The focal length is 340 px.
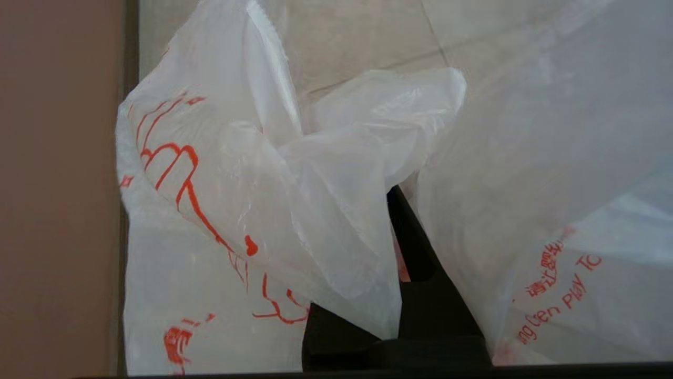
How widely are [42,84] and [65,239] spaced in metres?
0.235

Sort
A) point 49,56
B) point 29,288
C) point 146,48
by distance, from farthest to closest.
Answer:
1. point 146,48
2. point 49,56
3. point 29,288

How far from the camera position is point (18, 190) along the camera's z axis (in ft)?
1.454

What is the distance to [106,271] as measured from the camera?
0.536m

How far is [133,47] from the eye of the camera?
0.721 metres

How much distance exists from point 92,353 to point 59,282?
112 millimetres

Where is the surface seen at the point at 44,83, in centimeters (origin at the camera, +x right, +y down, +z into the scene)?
(-43.8, -16.5, 51.6)

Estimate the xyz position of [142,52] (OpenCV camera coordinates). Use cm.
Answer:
(-41.4, -30.0, 73.2)

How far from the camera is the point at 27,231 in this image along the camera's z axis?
1.447 feet

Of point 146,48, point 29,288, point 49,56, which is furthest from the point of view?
point 146,48

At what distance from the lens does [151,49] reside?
2.395 ft

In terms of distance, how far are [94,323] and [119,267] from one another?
93 millimetres

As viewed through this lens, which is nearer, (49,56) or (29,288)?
(29,288)

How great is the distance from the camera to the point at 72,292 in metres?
0.478

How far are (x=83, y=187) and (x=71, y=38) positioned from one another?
263 mm

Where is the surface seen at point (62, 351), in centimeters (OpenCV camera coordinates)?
(-35.7, 20.7, 44.6)

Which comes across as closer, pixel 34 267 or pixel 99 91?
pixel 34 267

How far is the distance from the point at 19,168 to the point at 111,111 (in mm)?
216

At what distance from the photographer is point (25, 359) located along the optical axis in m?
0.407

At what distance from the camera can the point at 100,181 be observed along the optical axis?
0.566 meters

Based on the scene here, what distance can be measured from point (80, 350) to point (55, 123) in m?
0.331

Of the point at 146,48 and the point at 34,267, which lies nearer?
the point at 34,267

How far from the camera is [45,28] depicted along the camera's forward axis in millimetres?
540
